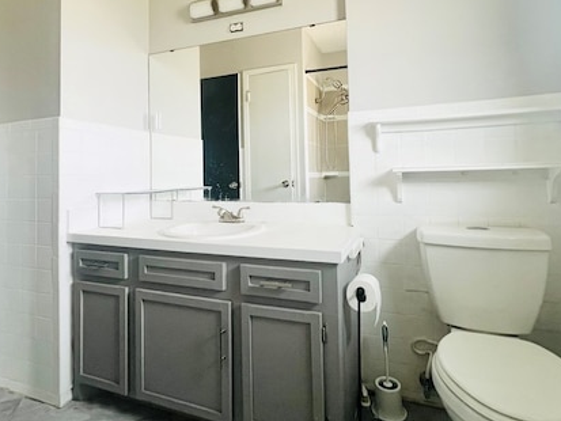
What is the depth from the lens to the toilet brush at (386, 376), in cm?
158.3
